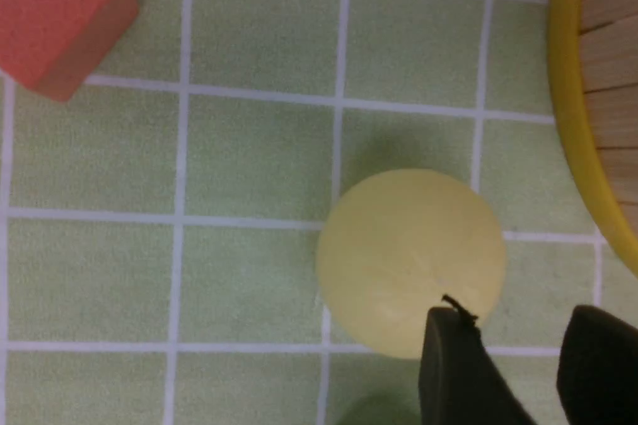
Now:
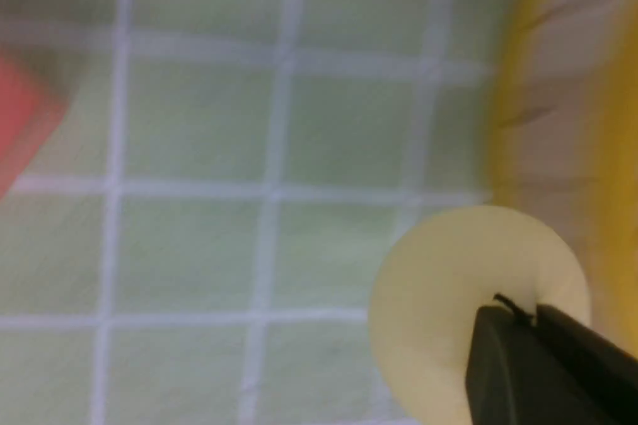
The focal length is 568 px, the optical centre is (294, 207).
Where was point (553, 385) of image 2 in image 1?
on the gripper
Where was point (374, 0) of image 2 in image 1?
out of view
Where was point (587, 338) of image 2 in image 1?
on the gripper
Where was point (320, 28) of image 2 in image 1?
out of view
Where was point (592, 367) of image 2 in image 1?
on the gripper
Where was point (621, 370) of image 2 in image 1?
on the gripper
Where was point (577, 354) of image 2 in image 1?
on the gripper
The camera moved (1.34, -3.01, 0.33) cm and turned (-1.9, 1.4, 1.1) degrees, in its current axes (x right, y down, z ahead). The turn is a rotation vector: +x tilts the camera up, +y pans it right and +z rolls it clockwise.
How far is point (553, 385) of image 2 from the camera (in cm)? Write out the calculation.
In image 1: it moves with the camera, so can't triangulate
Depth ≈ 8.7 cm
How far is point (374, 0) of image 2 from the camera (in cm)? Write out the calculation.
In image 1: out of view, so can't triangulate
Depth ≈ 17.6 cm
